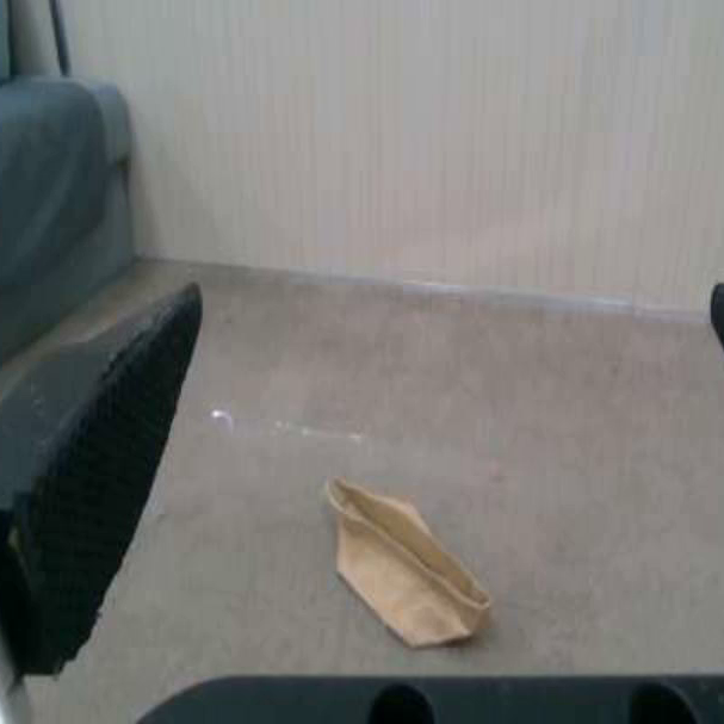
The tan paper bag at <403, 559> — real length?
Answer:
21.0 centimeters
